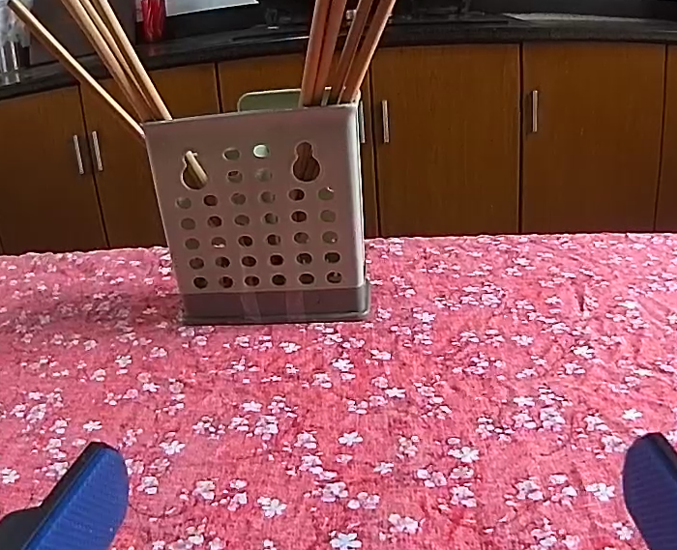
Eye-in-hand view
The distance between the lens and the spot at pixel (x=611, y=260) is 0.439 metres.
In this image, the depth of the spot at pixel (x=404, y=321) is roughly 0.380 metres.
The spot at pixel (x=602, y=533) sits 0.209 metres from the camera.
